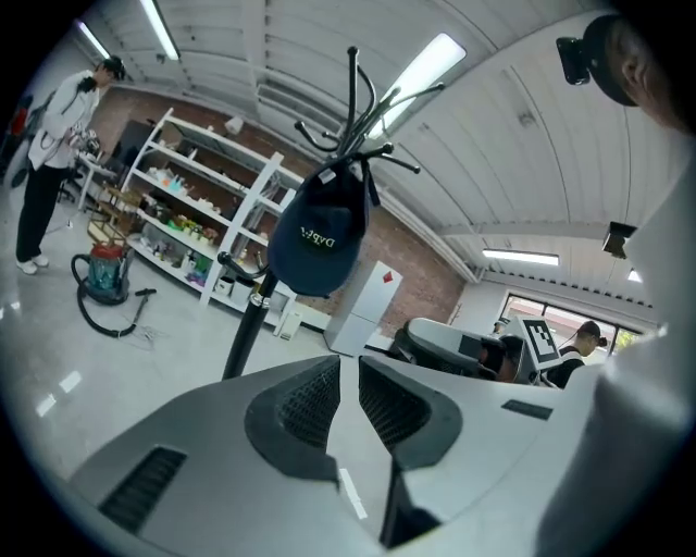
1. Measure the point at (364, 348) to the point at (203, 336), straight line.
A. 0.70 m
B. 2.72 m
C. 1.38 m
B. 2.72 m
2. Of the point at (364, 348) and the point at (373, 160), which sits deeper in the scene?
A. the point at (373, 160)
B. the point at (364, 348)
B. the point at (364, 348)
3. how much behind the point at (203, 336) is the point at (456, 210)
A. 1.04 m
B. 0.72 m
A. 1.04 m
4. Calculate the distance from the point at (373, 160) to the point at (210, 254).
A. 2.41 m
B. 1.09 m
A. 2.41 m
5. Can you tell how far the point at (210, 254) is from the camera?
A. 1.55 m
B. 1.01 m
A. 1.55 m
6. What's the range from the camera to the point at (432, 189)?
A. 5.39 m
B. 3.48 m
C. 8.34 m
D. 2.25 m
D. 2.25 m
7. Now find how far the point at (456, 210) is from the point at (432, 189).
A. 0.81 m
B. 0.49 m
B. 0.49 m
